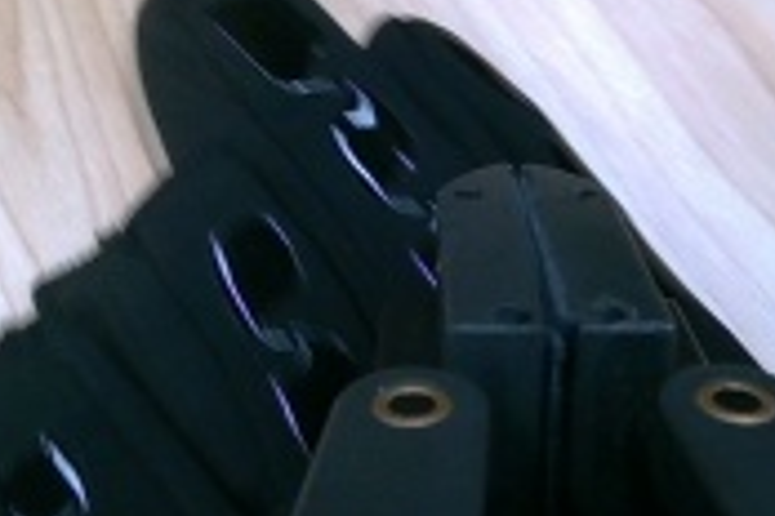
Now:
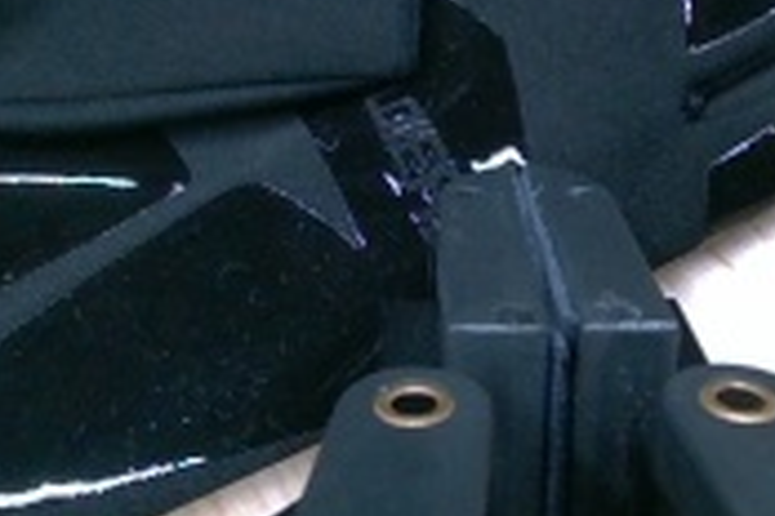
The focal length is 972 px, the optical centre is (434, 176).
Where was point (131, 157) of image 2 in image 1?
hidden
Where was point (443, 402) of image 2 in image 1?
on the gripper
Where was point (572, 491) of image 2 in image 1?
on the gripper
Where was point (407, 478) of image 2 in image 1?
on the gripper
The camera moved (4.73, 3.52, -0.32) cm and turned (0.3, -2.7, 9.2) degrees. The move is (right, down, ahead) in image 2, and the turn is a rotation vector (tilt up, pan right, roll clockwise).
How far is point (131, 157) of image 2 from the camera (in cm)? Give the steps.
Match in image 1: hidden, so can't triangulate
Depth by eye ~ 12.5 cm
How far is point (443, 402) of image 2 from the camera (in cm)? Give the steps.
Match in image 1: it moves with the camera, so can't triangulate
Depth by eye ~ 6.9 cm
